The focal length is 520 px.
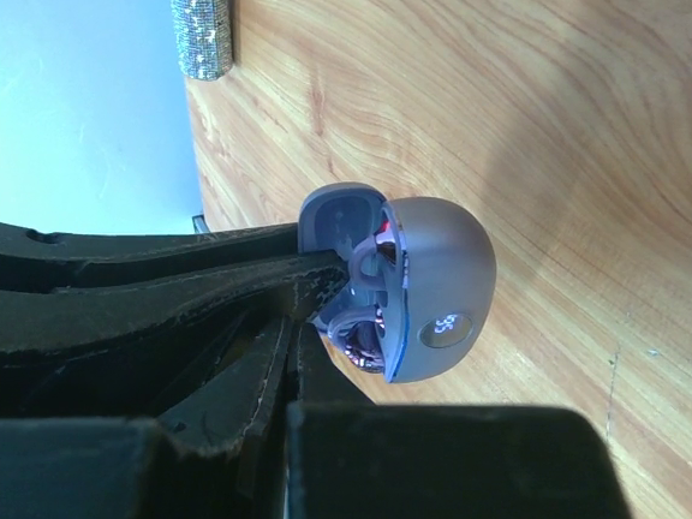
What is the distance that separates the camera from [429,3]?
17.9 centimetres

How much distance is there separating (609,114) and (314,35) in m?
0.17

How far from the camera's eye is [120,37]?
1.806 ft

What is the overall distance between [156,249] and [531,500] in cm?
11.9

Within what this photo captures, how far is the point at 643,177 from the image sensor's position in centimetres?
13.0

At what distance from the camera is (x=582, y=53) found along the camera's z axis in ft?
0.44

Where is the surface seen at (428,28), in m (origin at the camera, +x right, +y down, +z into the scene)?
(0.029, -0.081, 0.183)

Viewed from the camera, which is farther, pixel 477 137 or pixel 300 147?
pixel 300 147

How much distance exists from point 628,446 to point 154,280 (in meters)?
0.14

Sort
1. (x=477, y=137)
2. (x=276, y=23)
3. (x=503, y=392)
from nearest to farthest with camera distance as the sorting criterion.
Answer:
1. (x=477, y=137)
2. (x=503, y=392)
3. (x=276, y=23)

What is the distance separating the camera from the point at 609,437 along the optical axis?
0.16 metres

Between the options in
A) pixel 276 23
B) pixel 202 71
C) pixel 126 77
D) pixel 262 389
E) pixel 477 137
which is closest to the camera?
pixel 262 389

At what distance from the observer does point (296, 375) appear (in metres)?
0.10

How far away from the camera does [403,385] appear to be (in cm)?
28.1

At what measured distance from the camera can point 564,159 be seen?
0.15 meters

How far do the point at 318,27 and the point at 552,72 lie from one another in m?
0.14

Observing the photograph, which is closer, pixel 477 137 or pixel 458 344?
pixel 458 344

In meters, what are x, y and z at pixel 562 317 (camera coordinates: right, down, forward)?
(0.068, 0.018, 0.166)

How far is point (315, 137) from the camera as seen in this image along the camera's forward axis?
0.29 m

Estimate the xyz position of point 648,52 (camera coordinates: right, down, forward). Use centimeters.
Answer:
(6.8, -4.7, 12.1)

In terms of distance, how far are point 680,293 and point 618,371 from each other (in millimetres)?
34

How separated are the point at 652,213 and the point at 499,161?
0.172 ft

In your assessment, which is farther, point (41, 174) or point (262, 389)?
point (41, 174)
